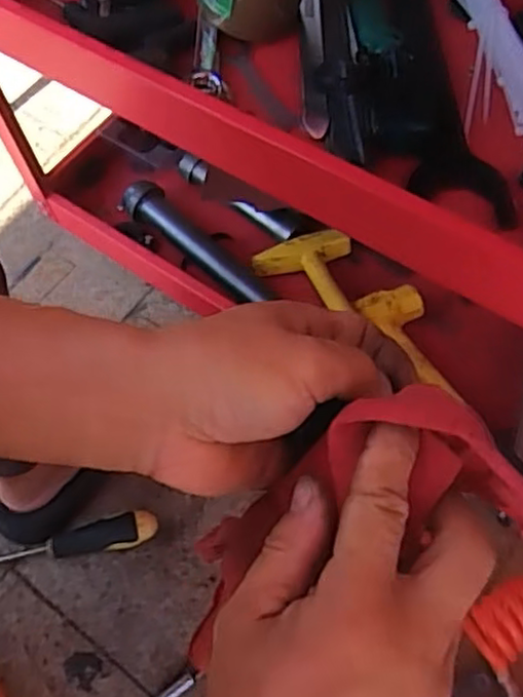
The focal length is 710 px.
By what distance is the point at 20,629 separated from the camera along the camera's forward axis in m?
0.710

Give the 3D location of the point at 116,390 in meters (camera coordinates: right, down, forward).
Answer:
(-0.054, 0.015, 0.267)

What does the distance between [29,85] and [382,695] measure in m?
0.964

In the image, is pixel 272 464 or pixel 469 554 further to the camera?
pixel 272 464

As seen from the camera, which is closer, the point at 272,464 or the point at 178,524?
the point at 272,464

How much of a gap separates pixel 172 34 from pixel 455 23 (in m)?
0.228

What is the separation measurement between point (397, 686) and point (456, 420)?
0.087 m

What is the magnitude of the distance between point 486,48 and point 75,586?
622 mm

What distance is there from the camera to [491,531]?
28.70 inches

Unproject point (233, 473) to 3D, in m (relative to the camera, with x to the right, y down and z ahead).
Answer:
(-0.011, 0.049, 0.290)

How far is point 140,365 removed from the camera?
0.268m

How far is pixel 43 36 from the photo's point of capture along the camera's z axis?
49.4 centimetres

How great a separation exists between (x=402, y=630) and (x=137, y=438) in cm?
11.2

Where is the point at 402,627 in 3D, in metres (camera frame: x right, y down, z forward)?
(0.046, 0.090, 0.244)

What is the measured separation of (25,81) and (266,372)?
2.898 feet

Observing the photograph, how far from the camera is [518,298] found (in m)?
0.423

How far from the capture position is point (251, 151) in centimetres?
45.9

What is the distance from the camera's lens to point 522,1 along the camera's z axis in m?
0.561

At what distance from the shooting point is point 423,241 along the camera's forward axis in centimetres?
43.1

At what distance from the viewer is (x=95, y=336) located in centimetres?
27.7

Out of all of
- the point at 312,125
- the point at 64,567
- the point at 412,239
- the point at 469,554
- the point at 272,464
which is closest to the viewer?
the point at 469,554

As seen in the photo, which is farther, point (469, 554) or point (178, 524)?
point (178, 524)

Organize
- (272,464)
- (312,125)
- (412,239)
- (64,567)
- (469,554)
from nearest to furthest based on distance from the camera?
1. (469,554)
2. (272,464)
3. (412,239)
4. (312,125)
5. (64,567)
